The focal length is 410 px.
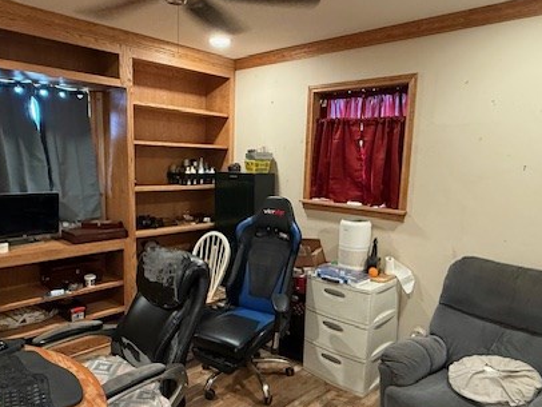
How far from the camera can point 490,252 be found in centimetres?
267

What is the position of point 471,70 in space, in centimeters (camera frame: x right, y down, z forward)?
(130, -86, 271)

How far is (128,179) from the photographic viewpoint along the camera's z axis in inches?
134

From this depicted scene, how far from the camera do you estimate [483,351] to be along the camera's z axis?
230 cm

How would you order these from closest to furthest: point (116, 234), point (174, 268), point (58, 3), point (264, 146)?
1. point (174, 268)
2. point (58, 3)
3. point (116, 234)
4. point (264, 146)

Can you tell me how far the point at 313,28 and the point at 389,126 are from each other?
0.92 metres

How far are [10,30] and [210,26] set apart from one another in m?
1.33

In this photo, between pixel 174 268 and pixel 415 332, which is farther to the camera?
pixel 415 332

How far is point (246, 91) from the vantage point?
410 cm

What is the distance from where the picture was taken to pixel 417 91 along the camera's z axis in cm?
294

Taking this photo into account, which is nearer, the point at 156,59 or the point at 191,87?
the point at 156,59

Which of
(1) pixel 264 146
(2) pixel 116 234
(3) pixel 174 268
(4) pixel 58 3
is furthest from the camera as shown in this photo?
(1) pixel 264 146

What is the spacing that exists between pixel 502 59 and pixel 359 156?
1148 mm

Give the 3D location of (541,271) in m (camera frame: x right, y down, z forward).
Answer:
(1.53, 0.39, 2.31)

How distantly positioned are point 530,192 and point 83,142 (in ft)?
10.9

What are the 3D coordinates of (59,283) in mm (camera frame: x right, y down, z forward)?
(-1646, 626, 3141)

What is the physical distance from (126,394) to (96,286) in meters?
1.93

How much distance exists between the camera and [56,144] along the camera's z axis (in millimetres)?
3316

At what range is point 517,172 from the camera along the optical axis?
2.54 m

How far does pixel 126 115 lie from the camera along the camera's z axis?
11.1 ft

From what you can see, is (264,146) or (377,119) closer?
(377,119)

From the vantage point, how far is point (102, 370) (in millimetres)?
1975

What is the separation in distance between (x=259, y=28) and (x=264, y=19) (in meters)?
0.21
